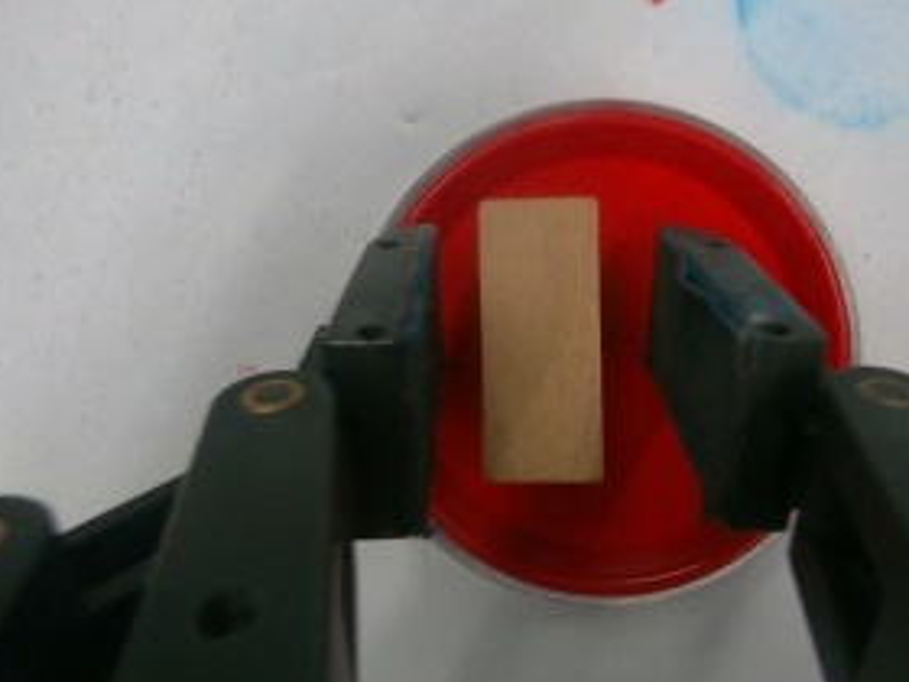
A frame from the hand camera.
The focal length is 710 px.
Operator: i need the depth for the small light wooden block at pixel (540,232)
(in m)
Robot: That's 0.081 metres.
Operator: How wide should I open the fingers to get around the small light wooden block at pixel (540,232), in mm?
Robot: Probably around 13 millimetres.
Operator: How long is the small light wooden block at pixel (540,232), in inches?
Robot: close to 1.3 inches
